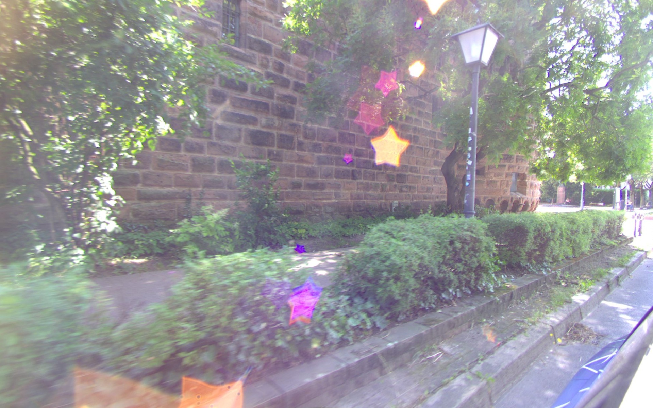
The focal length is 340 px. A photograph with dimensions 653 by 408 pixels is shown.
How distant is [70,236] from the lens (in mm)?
4817

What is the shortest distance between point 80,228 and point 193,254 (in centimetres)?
176

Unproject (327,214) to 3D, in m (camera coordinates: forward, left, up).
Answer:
(11.16, -0.16, -0.44)

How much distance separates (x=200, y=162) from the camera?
8.36 m

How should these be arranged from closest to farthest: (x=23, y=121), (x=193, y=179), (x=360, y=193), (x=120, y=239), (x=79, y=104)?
(x=79, y=104)
(x=23, y=121)
(x=120, y=239)
(x=193, y=179)
(x=360, y=193)

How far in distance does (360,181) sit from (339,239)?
4229mm

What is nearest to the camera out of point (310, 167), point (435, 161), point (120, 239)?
point (120, 239)

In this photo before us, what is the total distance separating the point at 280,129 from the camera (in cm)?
1000

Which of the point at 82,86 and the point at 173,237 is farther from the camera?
the point at 173,237

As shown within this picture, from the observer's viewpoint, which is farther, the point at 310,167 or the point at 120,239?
the point at 310,167

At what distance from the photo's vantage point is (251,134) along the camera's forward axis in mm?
9284

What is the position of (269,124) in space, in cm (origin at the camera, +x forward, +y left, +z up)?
(972, 153, 208)

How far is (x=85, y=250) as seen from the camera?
535cm

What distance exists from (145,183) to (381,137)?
342 inches

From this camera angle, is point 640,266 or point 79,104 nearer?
point 79,104

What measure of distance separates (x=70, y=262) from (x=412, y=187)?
40.7 feet

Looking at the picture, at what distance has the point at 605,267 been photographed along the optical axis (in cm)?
656

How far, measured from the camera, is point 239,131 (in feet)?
29.8

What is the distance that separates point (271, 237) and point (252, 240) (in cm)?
44

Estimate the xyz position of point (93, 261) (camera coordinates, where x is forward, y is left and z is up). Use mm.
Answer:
(5099, 3450, -894)

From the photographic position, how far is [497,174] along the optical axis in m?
16.9

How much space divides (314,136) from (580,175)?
11342 millimetres

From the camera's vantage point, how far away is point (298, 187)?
10546 millimetres
